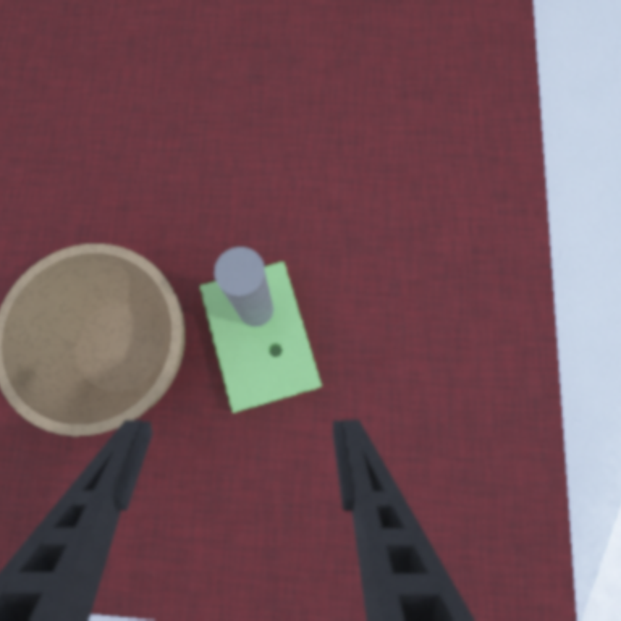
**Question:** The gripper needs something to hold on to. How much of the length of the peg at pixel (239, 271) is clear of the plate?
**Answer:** Roughly 6.9 centimetres

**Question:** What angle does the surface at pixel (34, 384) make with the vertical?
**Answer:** Roughly 17°

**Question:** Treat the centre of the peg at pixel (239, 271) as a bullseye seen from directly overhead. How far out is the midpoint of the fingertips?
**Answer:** Roughly 5.4 centimetres

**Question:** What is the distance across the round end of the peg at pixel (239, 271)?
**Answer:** Roughly 1.9 centimetres

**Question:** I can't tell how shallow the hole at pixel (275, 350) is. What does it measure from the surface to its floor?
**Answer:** Roughly 1.0 centimetres

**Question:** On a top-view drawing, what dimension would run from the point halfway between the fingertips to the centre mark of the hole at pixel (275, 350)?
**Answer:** Roughly 3.2 centimetres

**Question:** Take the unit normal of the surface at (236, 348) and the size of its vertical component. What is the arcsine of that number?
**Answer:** Roughly 90°

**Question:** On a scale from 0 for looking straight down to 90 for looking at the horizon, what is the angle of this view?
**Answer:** Roughly 12°

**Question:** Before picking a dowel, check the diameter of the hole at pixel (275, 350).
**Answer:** Roughly 0.7 centimetres

